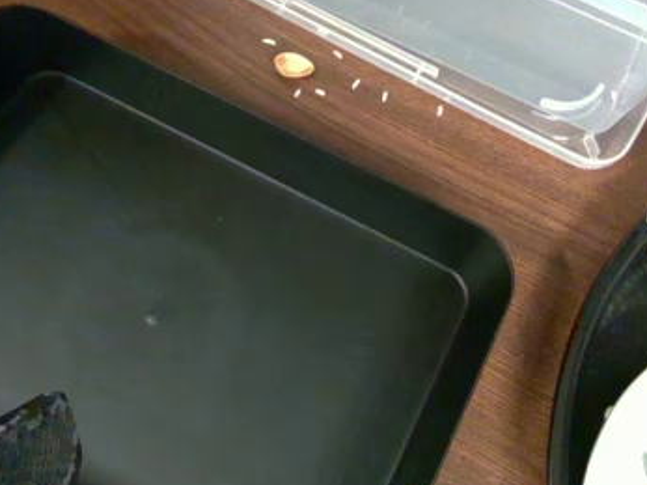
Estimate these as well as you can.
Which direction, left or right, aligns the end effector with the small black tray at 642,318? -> right
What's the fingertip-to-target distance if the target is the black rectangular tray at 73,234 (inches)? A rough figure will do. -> approximately 9 in
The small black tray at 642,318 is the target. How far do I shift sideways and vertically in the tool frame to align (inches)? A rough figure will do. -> right by 5 in, down by 4 in
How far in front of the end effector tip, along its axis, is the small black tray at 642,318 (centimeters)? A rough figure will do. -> approximately 17 cm
